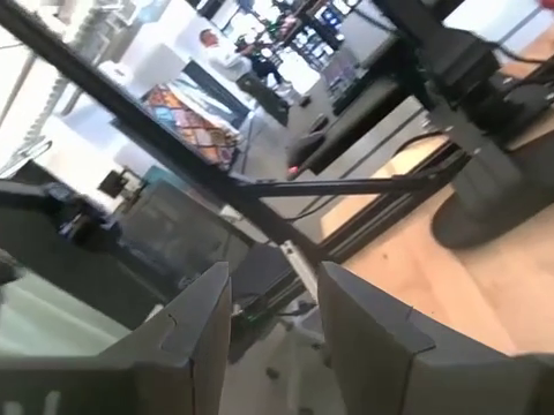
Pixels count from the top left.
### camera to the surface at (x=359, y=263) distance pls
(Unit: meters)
0.648 m

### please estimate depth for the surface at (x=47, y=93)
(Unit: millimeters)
4197 mm

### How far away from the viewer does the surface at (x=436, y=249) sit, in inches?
21.2 in

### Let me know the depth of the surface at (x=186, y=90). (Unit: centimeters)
497.8 cm

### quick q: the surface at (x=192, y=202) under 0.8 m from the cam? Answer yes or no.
No

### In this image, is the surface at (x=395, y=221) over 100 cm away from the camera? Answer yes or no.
No

